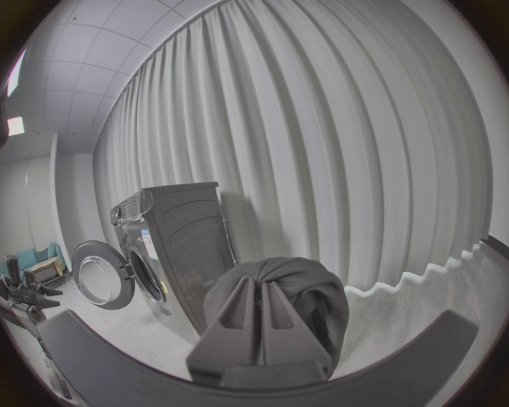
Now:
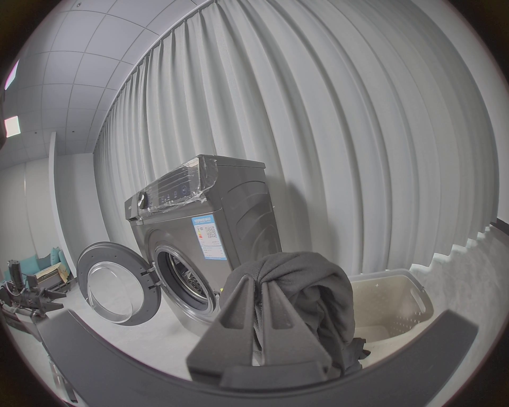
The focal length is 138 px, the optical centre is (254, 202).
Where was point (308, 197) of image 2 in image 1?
[259, 212]
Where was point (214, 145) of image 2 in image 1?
[189, 160]
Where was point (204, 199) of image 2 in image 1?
[143, 219]
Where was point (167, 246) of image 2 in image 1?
[134, 247]
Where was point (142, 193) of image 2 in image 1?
[118, 207]
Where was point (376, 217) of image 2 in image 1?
[328, 234]
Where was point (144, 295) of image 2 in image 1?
[121, 285]
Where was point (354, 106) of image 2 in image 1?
[308, 124]
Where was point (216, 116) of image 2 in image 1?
[188, 135]
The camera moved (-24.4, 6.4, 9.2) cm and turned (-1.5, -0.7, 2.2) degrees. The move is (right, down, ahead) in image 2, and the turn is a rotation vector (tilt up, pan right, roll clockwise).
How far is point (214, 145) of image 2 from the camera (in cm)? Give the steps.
Match in image 1: (189, 160)
Lens distortion: too large to triangulate
Estimated depth: about 93.0 cm
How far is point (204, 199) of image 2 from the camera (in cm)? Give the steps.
Match in image 1: (143, 219)
Lens distortion: too large to triangulate
Estimated depth: about 27.7 cm
